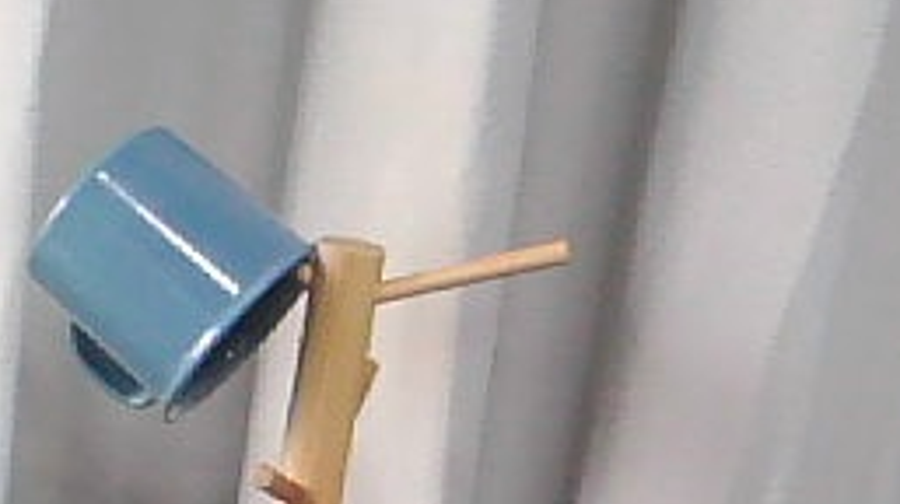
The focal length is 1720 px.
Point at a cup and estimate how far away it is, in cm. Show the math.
Pixel: (166, 267)
Edge pixels: (77, 185), (247, 356)
Span in the image = sqrt((247 - 77)^2 + (356 - 185)^2) = 241 px
Real span: about 7.7 cm
Depth = focal length * real span / span in the image = 1720 * 7.7 / 241 = 55.0 cm
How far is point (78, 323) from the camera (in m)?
0.565
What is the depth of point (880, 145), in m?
0.609
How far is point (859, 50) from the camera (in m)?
0.600
